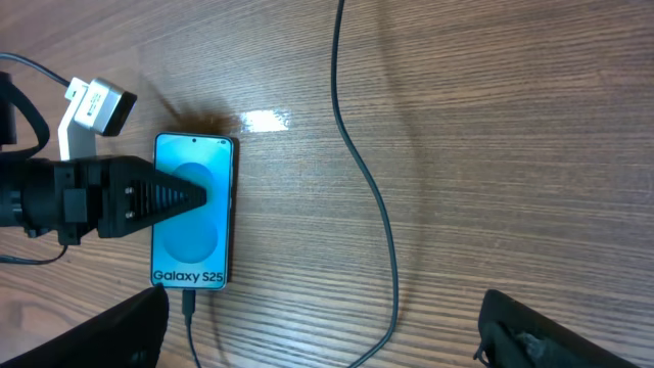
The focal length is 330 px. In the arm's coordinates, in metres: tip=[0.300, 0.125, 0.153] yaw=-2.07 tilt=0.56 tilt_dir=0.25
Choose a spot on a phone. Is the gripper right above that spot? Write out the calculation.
Phone: at (194, 156)
Going straight down, the gripper lands at: (413, 225)
Offset right in the picture ≈ -0.184 m
Offset up in the picture ≈ 0.052 m
Picture right, in the arm's axes = (cos(yaw), sin(yaw)) = (cos(-2.07), sin(-2.07)) = (-0.479, -0.878)
Picture up, in the arm's axes = (-sin(yaw), cos(yaw)) = (0.878, -0.479)
Move = offset right × picture right + offset up × picture up = -0.184 × (-0.479, -0.878) + 0.052 × (0.878, -0.479) = (0.134, 0.137) m
Target = tip + move = (0.300, 0.125) + (0.134, 0.137) = (0.434, 0.262) m
Distance to move = √(0.134² + 0.137²) = 0.192 m
Lined up (within 0.02 m)? 0.192 ≥ 0.02, so no
